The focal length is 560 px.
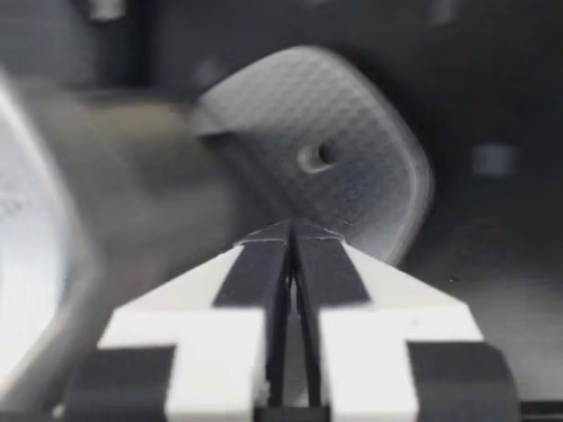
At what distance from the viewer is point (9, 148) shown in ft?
0.42

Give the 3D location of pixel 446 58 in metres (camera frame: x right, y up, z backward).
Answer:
(0.063, 0.064, -0.240)

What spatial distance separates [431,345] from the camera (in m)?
0.06

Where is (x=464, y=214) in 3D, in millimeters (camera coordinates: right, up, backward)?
(74, -3, -252)

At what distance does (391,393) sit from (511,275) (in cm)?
21.2

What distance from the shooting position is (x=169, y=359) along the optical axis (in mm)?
58

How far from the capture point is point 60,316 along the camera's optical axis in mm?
128

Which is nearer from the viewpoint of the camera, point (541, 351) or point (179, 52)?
point (541, 351)

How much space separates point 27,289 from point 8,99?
0.149 ft

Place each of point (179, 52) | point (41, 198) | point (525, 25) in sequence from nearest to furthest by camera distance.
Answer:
point (41, 198) < point (525, 25) < point (179, 52)

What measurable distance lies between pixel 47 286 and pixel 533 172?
0.19 m

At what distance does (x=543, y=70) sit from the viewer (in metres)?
0.22

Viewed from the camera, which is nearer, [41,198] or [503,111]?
[41,198]

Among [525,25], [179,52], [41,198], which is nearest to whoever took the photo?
[41,198]

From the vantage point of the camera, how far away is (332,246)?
0.10 m

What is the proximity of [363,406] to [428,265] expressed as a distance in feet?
0.72

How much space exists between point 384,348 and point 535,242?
0.20 metres

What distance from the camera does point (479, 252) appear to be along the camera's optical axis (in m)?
0.25

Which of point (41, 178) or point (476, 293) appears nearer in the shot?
point (41, 178)

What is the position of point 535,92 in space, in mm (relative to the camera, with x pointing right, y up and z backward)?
(95, 46, -226)

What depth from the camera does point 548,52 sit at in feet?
0.72

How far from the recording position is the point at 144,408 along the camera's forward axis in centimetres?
5.3
